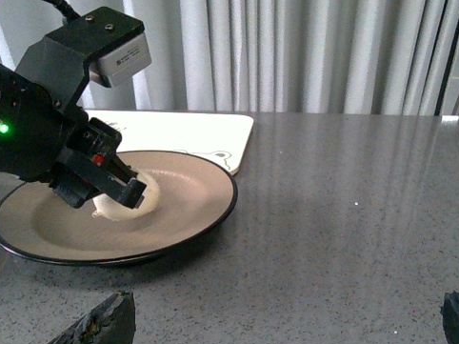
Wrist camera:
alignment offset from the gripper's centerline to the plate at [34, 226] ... left by 8 in, then down by 4 in
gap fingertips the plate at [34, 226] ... 12 in
